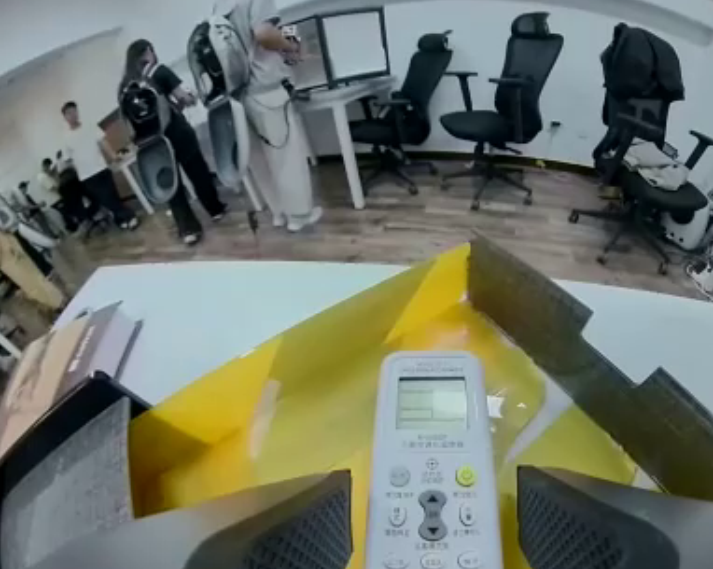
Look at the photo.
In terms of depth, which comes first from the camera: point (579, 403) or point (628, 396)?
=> point (628, 396)
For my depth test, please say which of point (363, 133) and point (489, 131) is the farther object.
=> point (363, 133)
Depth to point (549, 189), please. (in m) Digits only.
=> 1.76
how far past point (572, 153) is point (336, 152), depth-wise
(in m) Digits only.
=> 0.95
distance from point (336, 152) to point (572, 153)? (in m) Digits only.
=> 2.14
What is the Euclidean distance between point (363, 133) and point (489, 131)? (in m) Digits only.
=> 0.82
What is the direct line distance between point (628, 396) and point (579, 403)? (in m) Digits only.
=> 0.03
